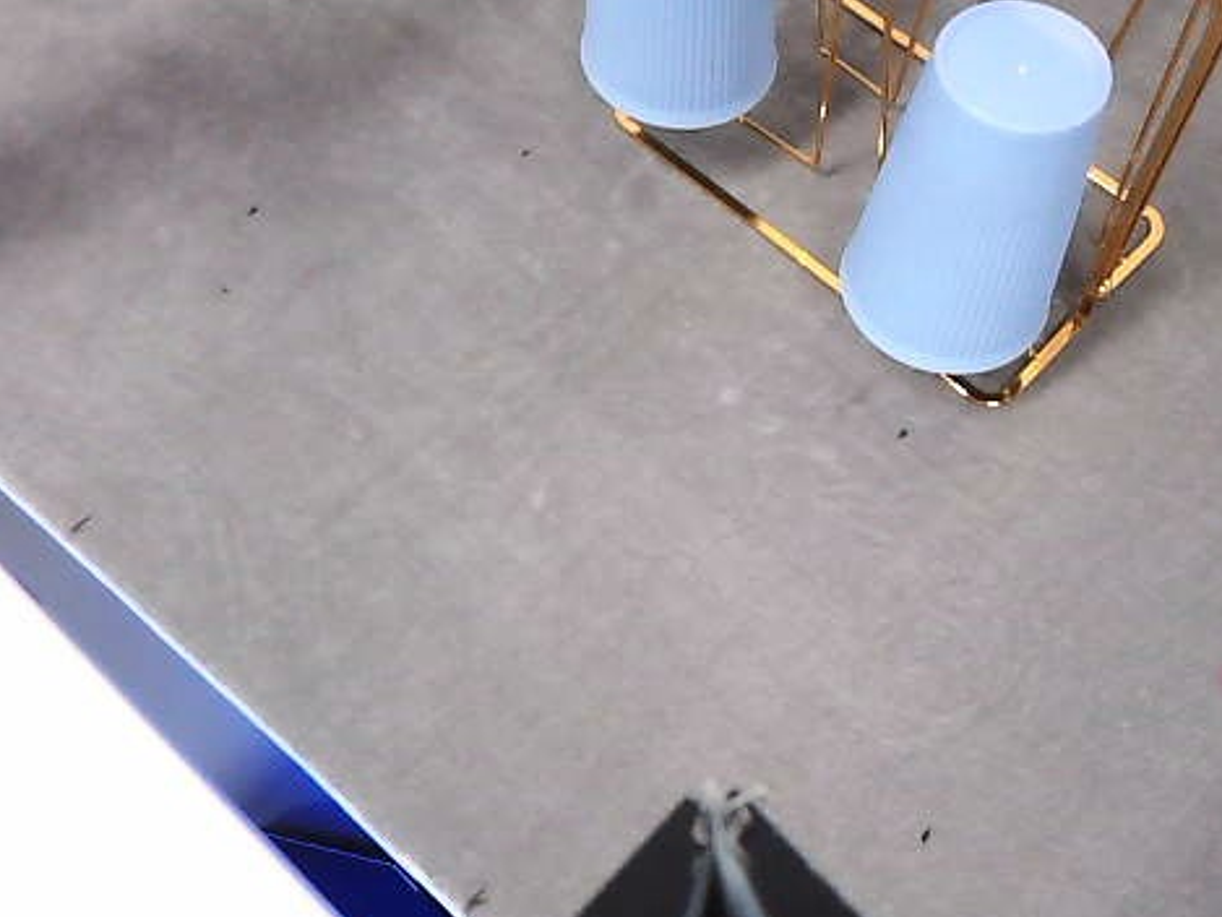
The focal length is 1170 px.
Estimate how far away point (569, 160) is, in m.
0.53
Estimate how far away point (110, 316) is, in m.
0.49
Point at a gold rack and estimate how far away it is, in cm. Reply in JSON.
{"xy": [1132, 225], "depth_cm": 45.3}
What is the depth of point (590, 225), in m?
0.52
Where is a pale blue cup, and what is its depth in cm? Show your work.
Location: (952, 261)
Edge pixels: (888, 159), (1076, 214)
Apparent size = sqrt((1076 - 888)**2 + (214 - 159)**2) = 196 px
True size ~ 6.5 cm
Distance from the camera = focal length * true size / apparent size = 1170 * 6.5 / 196 = 38.8 cm
